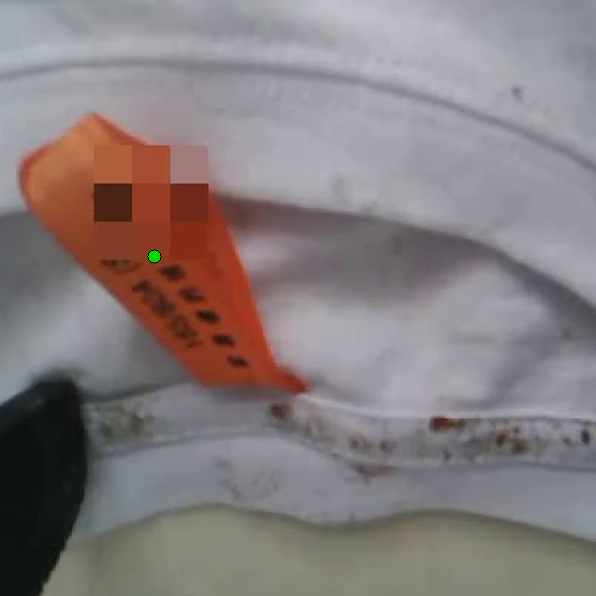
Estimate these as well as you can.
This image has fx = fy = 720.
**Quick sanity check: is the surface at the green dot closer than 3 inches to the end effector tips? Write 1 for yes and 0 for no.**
1

